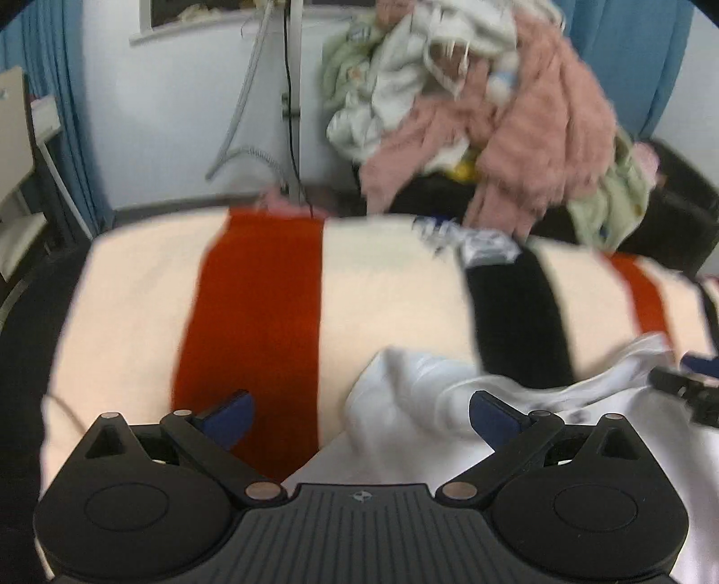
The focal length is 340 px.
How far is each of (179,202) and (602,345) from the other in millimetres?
1450

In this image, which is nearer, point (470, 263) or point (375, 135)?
point (470, 263)

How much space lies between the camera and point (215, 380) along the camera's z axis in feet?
0.445

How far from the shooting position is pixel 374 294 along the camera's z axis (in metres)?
0.179

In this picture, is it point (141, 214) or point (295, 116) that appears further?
point (141, 214)

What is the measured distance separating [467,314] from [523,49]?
2.447 ft

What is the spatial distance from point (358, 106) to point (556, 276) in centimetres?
78.1

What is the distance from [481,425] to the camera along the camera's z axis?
0.398ft

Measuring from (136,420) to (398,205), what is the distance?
2.249 feet

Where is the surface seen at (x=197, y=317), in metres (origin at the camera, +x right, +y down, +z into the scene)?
(-0.081, 0.002, 0.150)

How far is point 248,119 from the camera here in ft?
3.079

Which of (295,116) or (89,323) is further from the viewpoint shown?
(295,116)

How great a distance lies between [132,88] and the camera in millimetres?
798

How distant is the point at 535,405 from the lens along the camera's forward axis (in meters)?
0.148

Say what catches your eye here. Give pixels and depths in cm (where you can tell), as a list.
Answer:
- striped blanket (382, 292): 18.0 cm
- dangling cable (290, 112)

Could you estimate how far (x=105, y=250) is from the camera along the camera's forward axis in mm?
162

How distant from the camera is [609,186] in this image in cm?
66.8

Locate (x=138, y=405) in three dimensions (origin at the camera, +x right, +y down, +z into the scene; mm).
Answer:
(-100, 41, 119)
